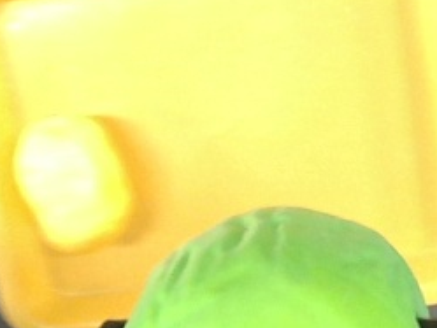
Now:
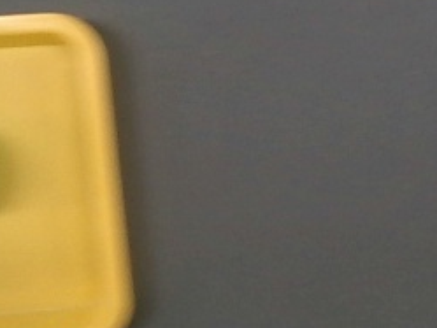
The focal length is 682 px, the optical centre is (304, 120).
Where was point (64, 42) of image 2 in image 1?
out of view
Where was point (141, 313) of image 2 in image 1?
out of view
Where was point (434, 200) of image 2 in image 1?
out of view
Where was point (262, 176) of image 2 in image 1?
out of view
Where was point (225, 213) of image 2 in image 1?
out of view
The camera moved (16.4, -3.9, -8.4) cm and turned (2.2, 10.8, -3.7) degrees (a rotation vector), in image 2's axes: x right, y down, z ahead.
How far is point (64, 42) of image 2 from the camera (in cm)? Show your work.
Same point in image 1: out of view, so can't triangulate
Depth ~ 51.6 cm
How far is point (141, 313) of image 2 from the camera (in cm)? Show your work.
Same point in image 1: out of view, so can't triangulate
Depth ~ 55.9 cm
